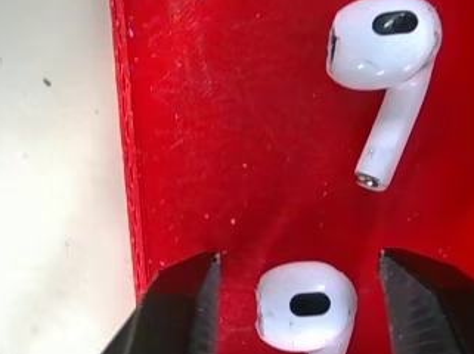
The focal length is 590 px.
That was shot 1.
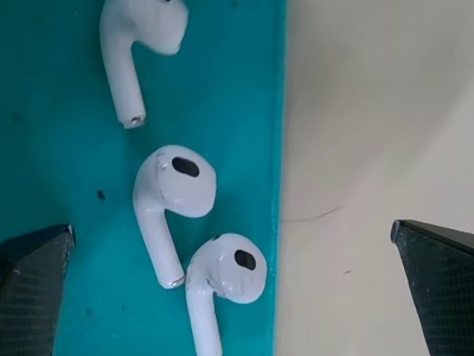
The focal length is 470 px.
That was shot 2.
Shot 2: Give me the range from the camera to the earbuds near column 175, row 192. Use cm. Close to 10.7 centimeters.
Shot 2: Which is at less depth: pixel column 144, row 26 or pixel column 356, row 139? Pixel column 144, row 26 is closer to the camera.
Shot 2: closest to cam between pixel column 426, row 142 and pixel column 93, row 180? That's pixel column 93, row 180.
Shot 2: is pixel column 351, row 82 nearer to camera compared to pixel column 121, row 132 no
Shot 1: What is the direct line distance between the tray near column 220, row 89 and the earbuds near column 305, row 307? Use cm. ~4.5 centimeters
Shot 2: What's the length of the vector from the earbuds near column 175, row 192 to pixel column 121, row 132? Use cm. I'd say 2.6 centimeters.
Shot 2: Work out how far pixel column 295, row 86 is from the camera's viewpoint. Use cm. 13.9 centimeters.
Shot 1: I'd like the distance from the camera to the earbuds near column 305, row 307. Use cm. The depth is 10.8 centimeters.
